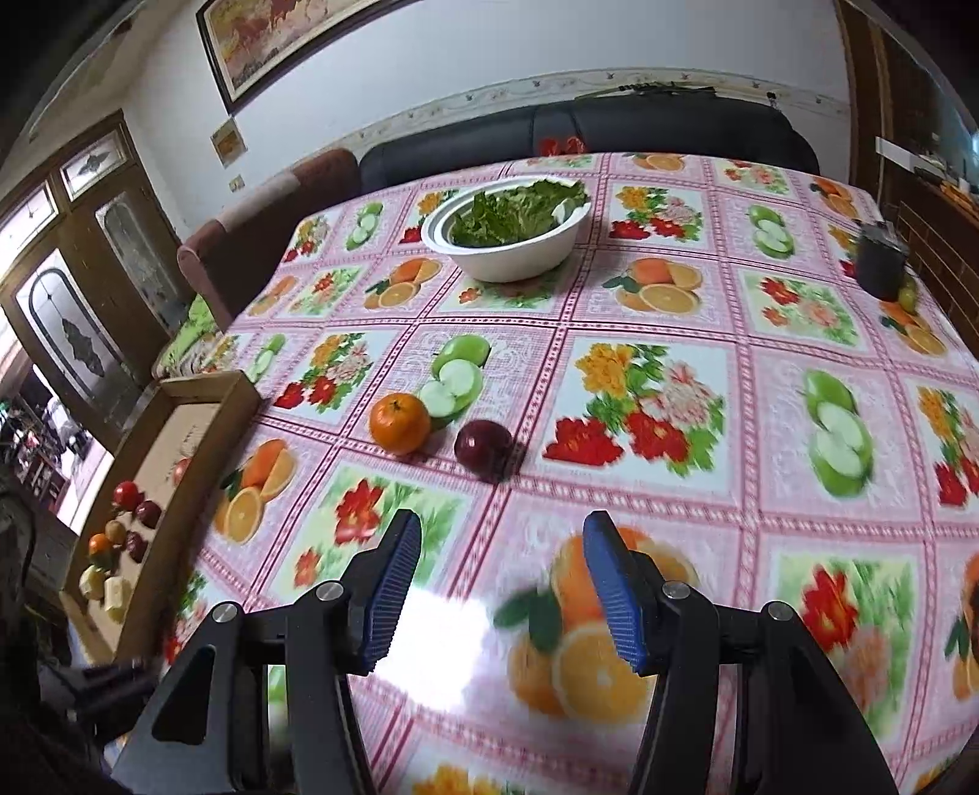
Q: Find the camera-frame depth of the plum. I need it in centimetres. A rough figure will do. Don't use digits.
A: eighteen centimetres
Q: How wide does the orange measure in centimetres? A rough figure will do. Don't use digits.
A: four centimetres
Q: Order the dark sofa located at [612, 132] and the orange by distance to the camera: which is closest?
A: the orange
